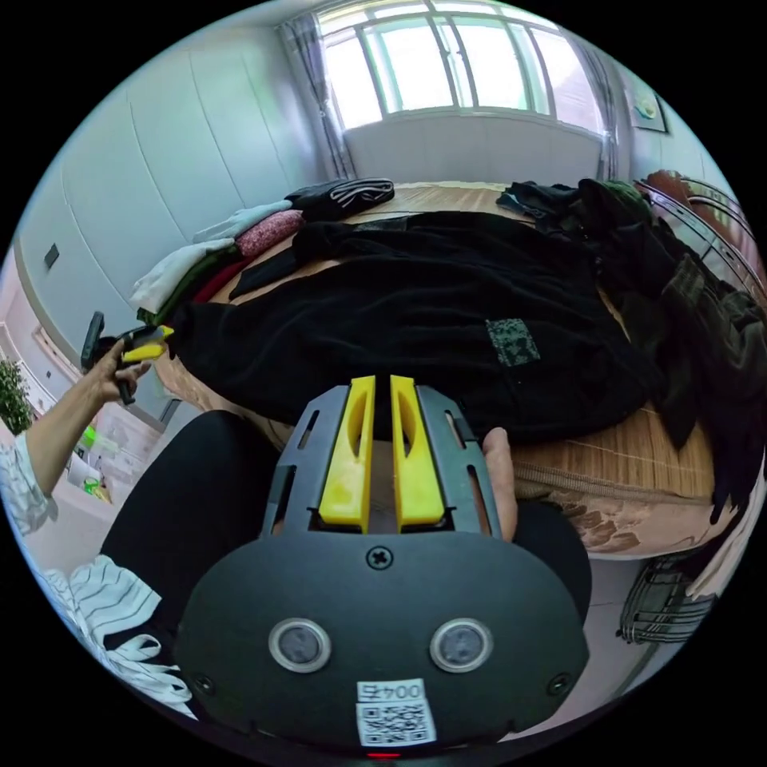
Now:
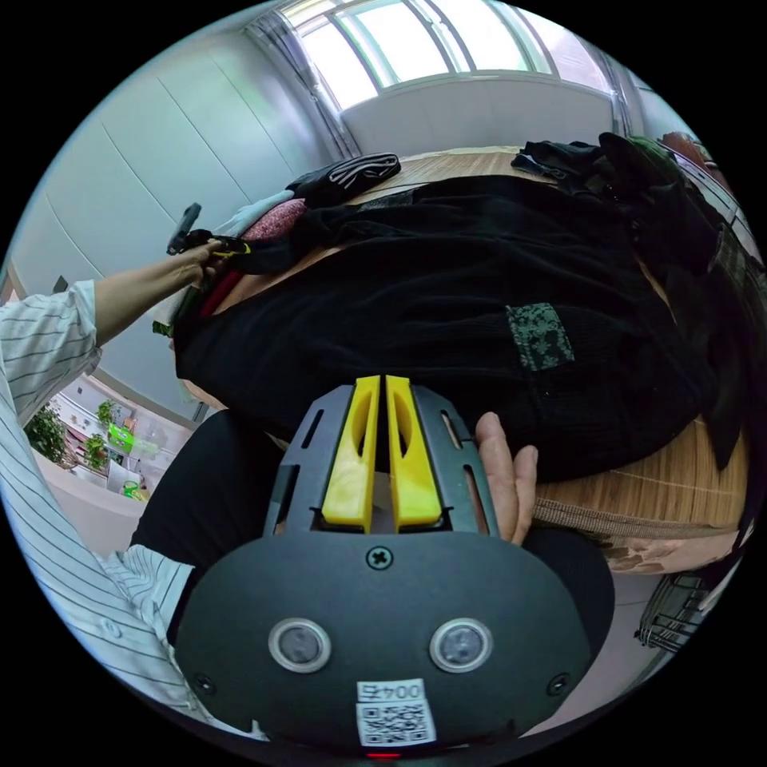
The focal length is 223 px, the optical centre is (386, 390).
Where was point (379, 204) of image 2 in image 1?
[374, 226]
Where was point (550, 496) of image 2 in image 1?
[527, 460]
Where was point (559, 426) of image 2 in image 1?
[530, 404]
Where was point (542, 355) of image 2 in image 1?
[514, 355]
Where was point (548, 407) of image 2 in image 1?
[520, 391]
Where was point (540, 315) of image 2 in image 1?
[513, 327]
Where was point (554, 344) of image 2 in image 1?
[524, 347]
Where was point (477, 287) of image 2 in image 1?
[462, 303]
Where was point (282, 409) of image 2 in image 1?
[285, 393]
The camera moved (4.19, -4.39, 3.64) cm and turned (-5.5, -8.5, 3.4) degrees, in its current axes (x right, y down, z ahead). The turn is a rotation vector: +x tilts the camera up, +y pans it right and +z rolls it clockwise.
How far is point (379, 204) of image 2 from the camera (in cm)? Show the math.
Match in image 1: (374, 226)
Lens distortion: too large to triangulate
Depth by eye ~ 55.4 cm
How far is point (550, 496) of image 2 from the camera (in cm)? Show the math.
Match in image 1: (527, 460)
Lens distortion: too large to triangulate
Depth by eye ~ 14.5 cm
